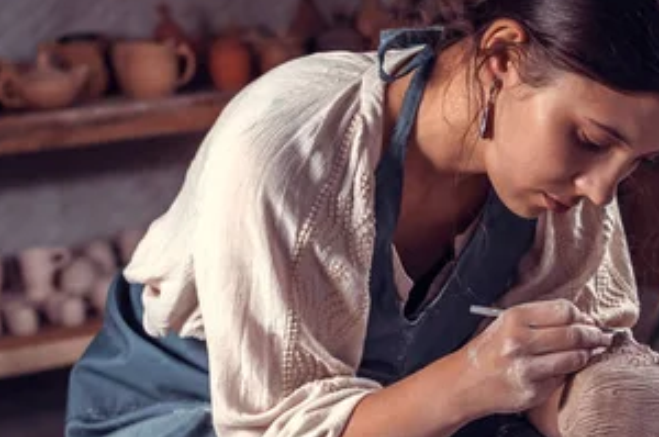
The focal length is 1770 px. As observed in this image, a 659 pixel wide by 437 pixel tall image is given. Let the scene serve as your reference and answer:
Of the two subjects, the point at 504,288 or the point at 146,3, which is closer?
the point at 504,288

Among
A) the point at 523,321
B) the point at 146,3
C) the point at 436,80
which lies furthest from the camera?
the point at 146,3

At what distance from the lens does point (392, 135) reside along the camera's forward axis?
186cm

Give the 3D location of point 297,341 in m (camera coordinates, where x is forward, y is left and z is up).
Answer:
(1.72, 0.03, -0.12)

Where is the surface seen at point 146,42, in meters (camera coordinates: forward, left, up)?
(4.11, 0.42, 0.40)

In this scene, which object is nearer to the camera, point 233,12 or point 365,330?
point 365,330

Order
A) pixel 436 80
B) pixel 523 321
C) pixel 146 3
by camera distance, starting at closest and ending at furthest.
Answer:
pixel 523 321 → pixel 436 80 → pixel 146 3

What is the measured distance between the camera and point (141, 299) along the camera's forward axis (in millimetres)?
2026

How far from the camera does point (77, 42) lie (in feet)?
13.7

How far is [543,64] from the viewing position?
165cm

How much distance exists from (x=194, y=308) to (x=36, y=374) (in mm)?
2769

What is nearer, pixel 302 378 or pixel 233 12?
pixel 302 378

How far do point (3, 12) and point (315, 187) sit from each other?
2767mm

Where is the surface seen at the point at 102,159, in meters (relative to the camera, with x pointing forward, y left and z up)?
(4.55, 0.58, 0.15)

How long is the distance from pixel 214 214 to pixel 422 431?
31 cm

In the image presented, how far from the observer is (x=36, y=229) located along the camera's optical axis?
4.51 meters

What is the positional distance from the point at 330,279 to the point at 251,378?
14cm

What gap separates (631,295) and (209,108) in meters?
2.17

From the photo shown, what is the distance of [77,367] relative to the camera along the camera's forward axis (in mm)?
2066

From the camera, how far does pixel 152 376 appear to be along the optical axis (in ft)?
6.43

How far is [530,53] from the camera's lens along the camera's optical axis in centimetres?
167

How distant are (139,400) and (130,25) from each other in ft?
8.65

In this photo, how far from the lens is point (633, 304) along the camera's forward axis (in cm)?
203
